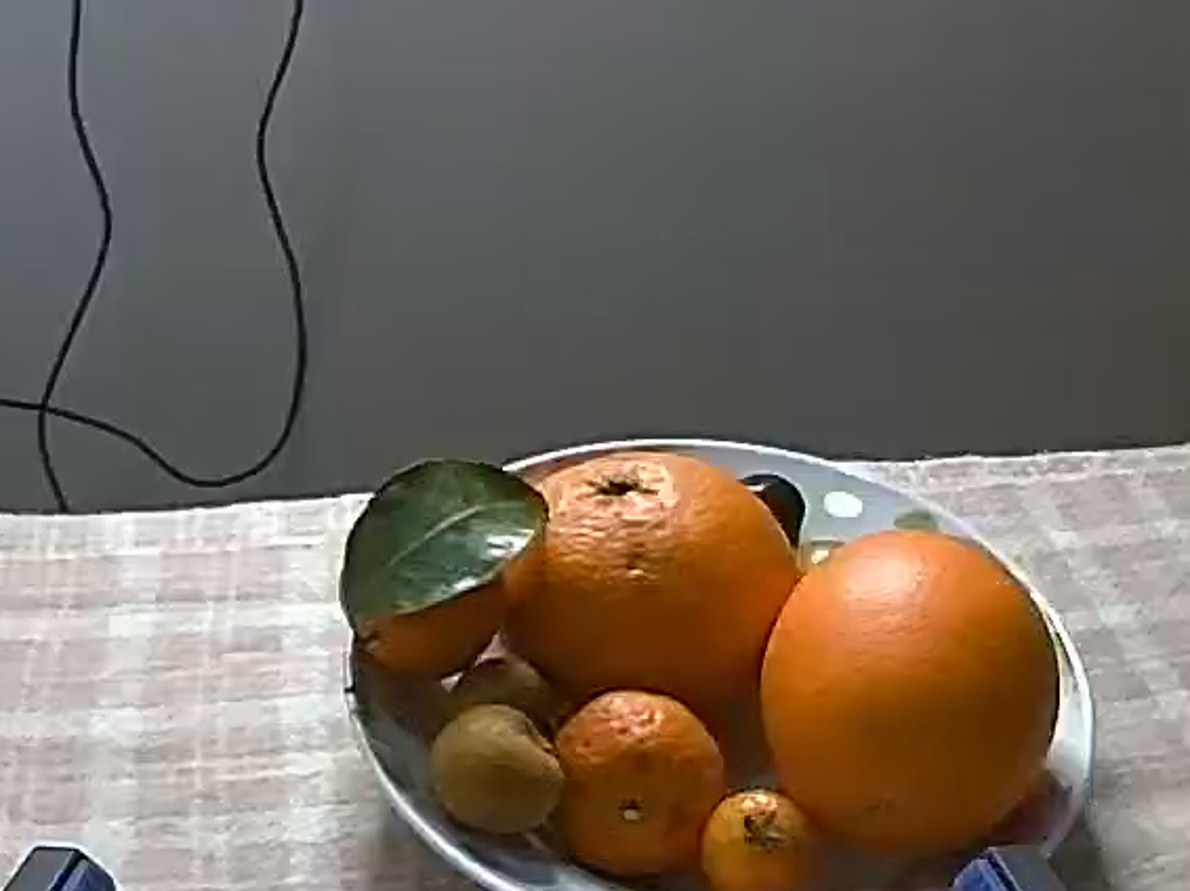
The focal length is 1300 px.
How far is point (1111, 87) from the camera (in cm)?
68.7
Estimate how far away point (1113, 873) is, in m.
0.29
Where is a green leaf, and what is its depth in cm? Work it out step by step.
Position in the image: (442, 534)
Endpoints: (343, 568), (536, 491)
Apparent span = √((536 − 343)² + (568 − 491)²) = 208 px
Real span ≈ 4.7 cm
Depth = focal length × real span ÷ apparent span = 1300 × 4.7 ÷ 208 = 29.4 cm
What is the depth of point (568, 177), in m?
0.66
